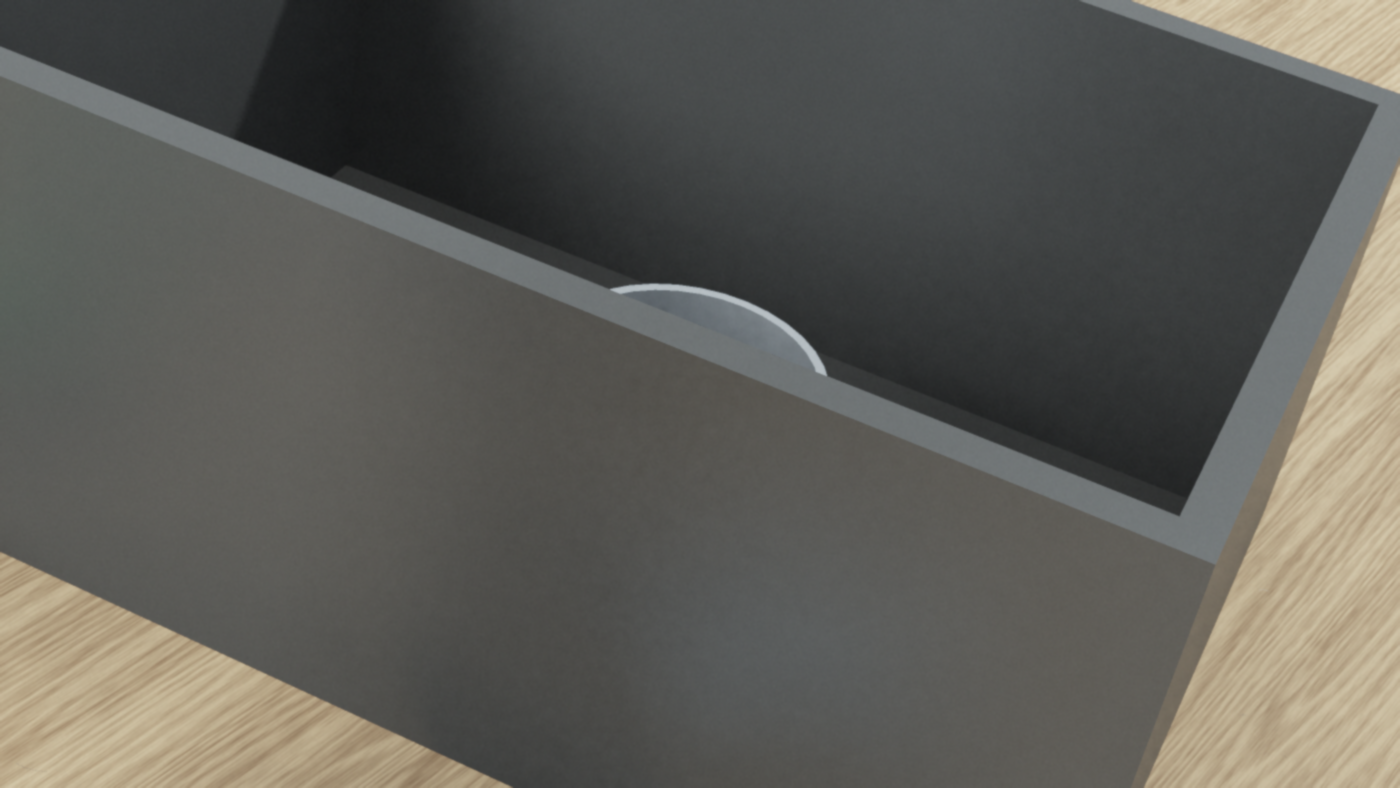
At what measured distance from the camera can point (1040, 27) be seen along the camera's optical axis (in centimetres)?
78.9

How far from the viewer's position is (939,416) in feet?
2.865

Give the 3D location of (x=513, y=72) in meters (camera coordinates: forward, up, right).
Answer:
(0.886, 0.116, -0.068)

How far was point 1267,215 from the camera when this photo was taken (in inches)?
31.07

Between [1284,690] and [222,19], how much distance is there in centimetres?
41.1

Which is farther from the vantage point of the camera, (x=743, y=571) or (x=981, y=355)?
(x=981, y=355)

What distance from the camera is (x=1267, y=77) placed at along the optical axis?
76.5 cm

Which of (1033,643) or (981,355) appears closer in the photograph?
(1033,643)

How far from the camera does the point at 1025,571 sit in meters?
0.586

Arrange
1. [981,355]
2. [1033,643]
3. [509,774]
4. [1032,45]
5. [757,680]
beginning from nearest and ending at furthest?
[1033,643] < [757,680] < [509,774] < [1032,45] < [981,355]

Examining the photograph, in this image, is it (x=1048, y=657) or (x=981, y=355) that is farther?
(x=981, y=355)

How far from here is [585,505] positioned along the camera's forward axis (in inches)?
25.02

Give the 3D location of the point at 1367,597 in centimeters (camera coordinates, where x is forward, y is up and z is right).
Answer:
(83.5, -6.9, 22.8)

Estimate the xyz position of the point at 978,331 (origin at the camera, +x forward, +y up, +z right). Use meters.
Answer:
(0.859, 0.022, 0.098)

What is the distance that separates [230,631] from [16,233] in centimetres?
13.4

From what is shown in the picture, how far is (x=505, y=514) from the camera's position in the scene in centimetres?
64.9

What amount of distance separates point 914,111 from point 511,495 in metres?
0.249

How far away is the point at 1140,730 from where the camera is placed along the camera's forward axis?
597 millimetres

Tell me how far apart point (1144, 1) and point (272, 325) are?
0.634 m

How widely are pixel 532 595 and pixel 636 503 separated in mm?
51

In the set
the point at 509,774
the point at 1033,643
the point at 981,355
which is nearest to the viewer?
the point at 1033,643

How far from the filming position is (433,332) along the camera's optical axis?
0.627 meters

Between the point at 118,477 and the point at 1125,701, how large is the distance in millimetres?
298
